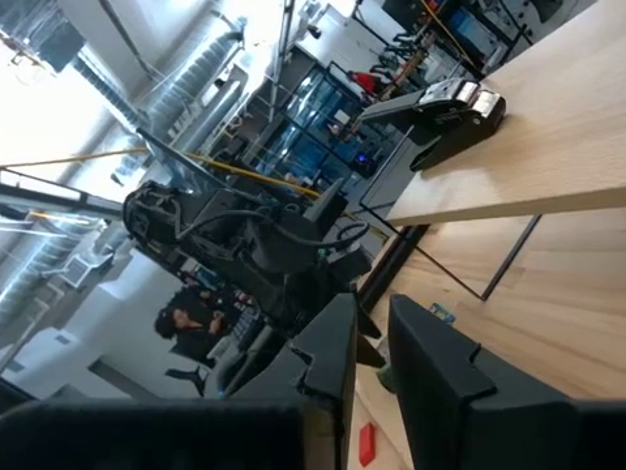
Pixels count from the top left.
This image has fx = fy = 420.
Along the optical axis, what's the offset from point (616, 71) to point (526, 291) (feet)? Format: JSON
Answer: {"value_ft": 0.6}
Please tell me the depth of point (104, 278) as seen from the camera. [feet] Format: JSON
Answer: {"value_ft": 15.2}
If I'm looking through this camera, how far away is point (528, 342) (feet)? Format: JSON
Answer: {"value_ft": 1.2}
How far do you reckon point (107, 277) is from point (104, 278) (feet)? Format: JSON
Answer: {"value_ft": 0.1}
Is point (24, 86) further away from the camera than point (107, 277)? Format: JSON
Answer: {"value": false}
